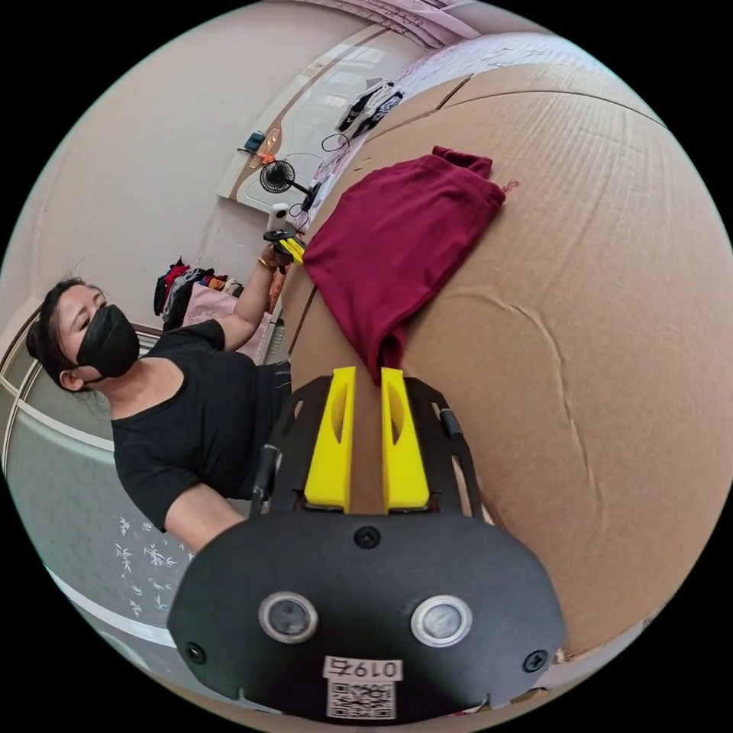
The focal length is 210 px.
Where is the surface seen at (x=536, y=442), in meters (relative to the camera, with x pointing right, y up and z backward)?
(0.145, -0.060, -0.142)

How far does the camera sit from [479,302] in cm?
21.4

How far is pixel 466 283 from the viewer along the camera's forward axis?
232 millimetres

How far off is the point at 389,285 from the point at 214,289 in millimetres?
2074

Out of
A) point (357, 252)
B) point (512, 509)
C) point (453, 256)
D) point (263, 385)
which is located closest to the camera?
point (512, 509)

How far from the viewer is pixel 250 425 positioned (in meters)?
0.61

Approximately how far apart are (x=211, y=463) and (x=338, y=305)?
1.832ft

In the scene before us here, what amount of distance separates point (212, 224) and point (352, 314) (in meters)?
2.39

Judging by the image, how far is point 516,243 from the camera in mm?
182

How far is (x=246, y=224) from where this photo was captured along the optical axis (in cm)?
166.1

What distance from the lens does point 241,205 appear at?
4.967ft

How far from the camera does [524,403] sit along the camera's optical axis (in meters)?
0.16

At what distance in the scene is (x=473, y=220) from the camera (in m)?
0.21

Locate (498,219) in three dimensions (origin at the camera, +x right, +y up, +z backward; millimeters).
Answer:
(170, 195, -201)

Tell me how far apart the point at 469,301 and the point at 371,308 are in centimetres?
16.0

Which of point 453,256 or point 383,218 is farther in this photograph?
point 383,218

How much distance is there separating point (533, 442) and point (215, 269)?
2714mm

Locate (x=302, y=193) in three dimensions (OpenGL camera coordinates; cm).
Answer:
(-56.7, 158.9, -146.0)

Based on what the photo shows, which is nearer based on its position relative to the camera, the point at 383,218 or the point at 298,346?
the point at 383,218

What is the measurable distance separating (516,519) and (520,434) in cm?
7.8

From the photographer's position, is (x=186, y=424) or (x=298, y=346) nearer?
(x=186, y=424)

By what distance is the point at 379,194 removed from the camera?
1.433 ft

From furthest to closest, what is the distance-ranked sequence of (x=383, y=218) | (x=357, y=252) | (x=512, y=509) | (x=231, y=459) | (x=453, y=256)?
(x=231, y=459)
(x=357, y=252)
(x=383, y=218)
(x=453, y=256)
(x=512, y=509)
